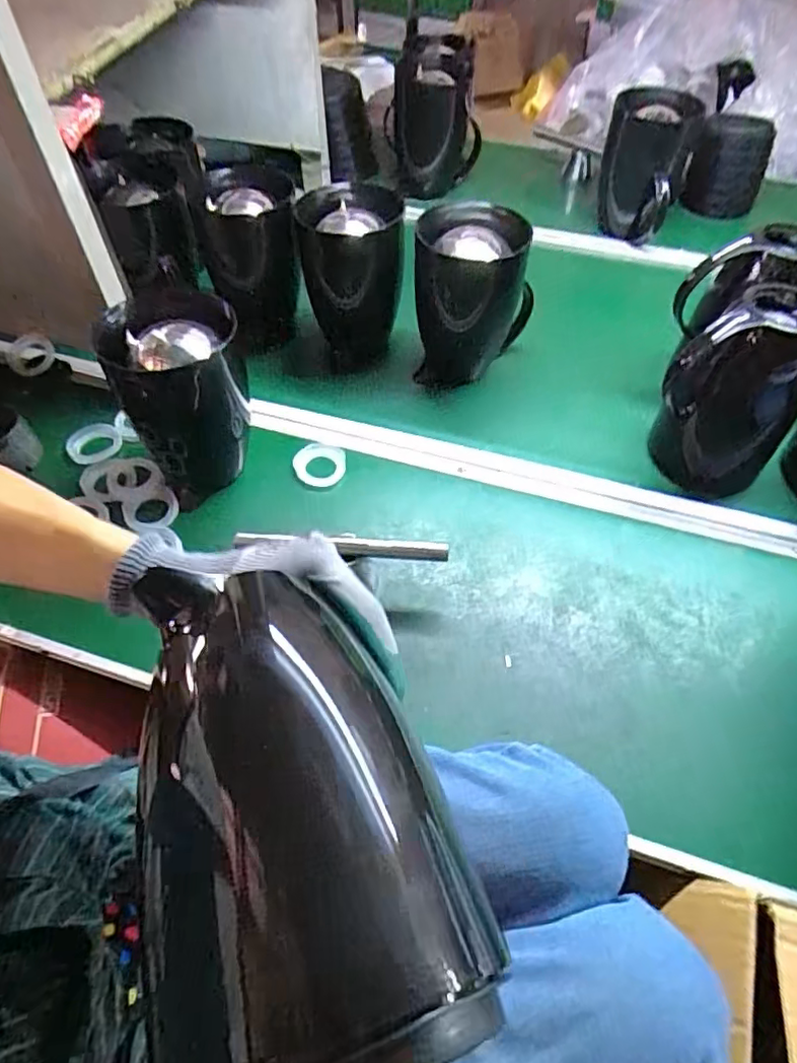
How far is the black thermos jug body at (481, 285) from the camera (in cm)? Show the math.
Edge pixels: (473, 201), (473, 383)
True span ≈ 22.3 cm
Span in pixels = 383 − 201 = 182 px
Focal length ≈ 610 px
Depth = focal length × true span / span in pixels = 610 × 22.3 / 182 = 74.7 cm
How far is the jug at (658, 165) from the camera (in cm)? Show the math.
Edge pixels: (665, 87), (627, 241)
True span ≈ 24.6 cm
Span in pixels = √((665 − 627)² + (241 − 87)²) = 159 px
Depth = focal length × true span / span in pixels = 610 × 24.6 / 159 = 94.4 cm
